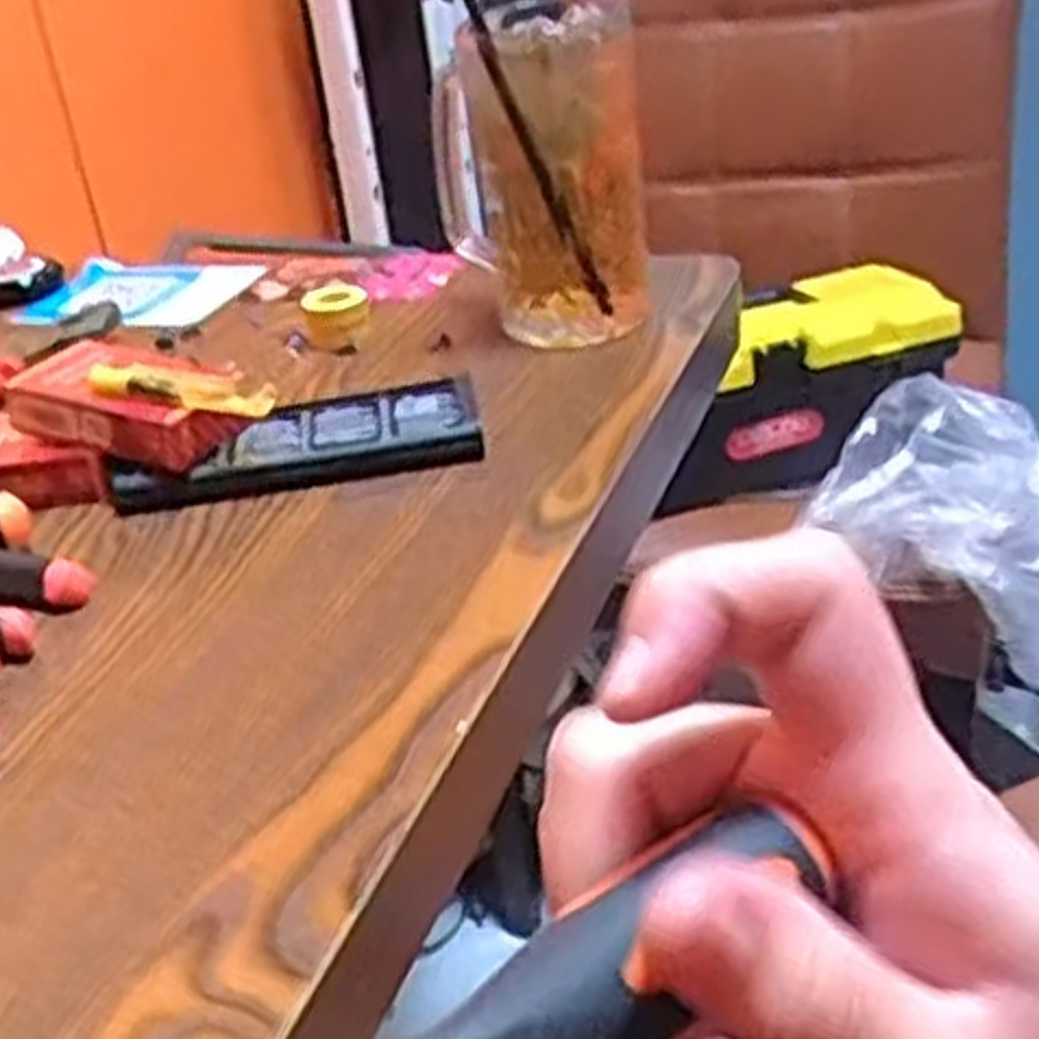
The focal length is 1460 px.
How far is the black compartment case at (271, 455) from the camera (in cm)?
62.9
